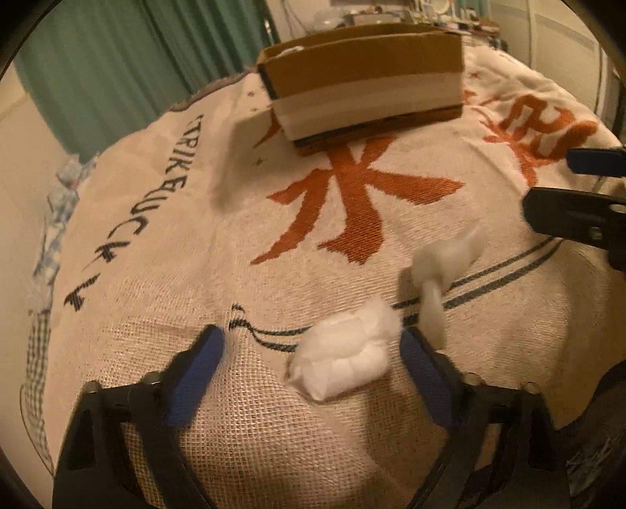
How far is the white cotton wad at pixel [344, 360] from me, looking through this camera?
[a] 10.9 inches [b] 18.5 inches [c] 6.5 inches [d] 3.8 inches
d
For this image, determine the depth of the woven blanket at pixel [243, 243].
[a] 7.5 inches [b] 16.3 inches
a
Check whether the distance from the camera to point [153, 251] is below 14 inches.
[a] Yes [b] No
a
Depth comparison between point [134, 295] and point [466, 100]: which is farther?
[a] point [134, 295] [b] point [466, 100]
b
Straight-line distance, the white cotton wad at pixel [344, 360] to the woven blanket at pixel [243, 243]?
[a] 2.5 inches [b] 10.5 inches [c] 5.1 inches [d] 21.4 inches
c
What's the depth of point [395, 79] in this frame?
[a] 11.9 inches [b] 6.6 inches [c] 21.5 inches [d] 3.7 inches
b
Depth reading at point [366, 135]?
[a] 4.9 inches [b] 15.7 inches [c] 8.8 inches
c
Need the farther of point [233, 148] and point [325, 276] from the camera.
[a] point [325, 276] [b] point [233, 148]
b
